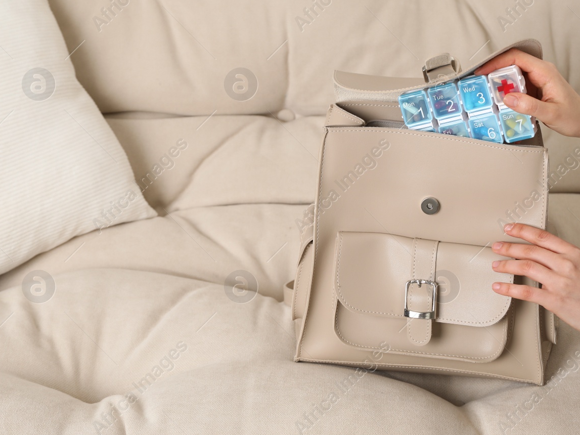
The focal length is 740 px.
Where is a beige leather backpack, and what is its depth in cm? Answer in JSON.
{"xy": [418, 241], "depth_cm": 77.2}
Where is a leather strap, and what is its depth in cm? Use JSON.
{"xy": [421, 290], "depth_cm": 75.7}
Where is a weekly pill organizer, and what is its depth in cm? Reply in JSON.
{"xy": [471, 107], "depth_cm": 76.4}
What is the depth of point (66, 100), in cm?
99.2
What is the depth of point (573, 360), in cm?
80.1
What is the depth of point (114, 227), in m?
0.998
